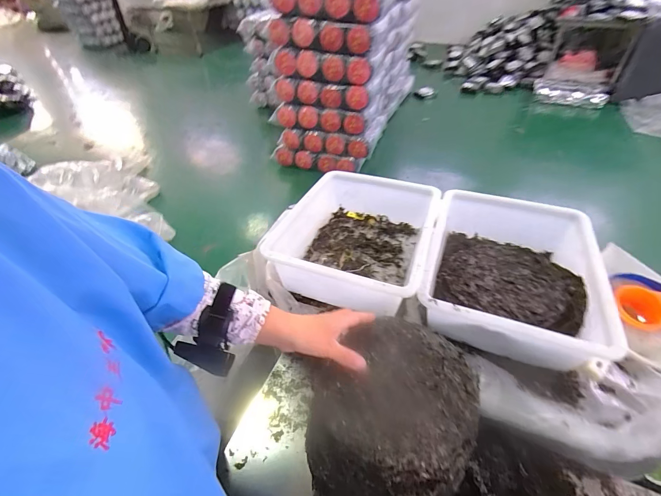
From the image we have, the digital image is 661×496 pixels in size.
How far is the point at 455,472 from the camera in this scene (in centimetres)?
34.2

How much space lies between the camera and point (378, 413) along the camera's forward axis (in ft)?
1.276

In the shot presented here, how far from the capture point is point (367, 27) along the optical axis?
192.3 centimetres

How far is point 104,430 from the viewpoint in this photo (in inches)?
7.55

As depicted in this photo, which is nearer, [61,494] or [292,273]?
[61,494]

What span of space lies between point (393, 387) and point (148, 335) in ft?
0.956

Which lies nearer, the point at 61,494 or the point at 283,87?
the point at 61,494

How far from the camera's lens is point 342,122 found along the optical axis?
2398 millimetres

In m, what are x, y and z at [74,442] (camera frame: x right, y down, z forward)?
(-0.140, 0.106, 0.176)

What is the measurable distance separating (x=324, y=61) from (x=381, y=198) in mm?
1777

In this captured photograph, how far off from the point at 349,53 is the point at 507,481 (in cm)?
224.0

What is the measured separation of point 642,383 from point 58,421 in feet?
2.389

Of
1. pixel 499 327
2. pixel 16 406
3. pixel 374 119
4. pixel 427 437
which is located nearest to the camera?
pixel 16 406

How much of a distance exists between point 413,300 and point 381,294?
0.129 m

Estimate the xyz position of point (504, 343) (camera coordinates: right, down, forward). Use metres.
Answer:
(0.283, 0.154, 0.524)

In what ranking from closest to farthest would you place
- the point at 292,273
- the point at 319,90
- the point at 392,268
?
1. the point at 292,273
2. the point at 392,268
3. the point at 319,90

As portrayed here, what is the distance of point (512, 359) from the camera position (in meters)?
0.550

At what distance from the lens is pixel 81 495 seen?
17.2cm

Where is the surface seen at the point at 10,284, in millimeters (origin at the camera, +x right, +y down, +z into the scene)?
(-172, 20, 174)

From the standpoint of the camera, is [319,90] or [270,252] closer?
[270,252]

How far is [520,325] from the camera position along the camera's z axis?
0.476 m

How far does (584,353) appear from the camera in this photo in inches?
17.82

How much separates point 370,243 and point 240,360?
0.711 m
